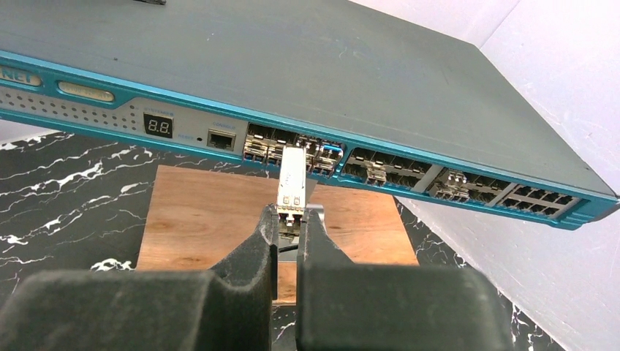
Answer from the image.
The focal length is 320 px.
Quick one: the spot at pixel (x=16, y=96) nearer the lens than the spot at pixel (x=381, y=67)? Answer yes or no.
yes
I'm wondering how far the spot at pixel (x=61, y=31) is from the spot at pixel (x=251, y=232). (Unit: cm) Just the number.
34.8
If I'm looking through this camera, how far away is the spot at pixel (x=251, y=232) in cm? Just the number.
47.7
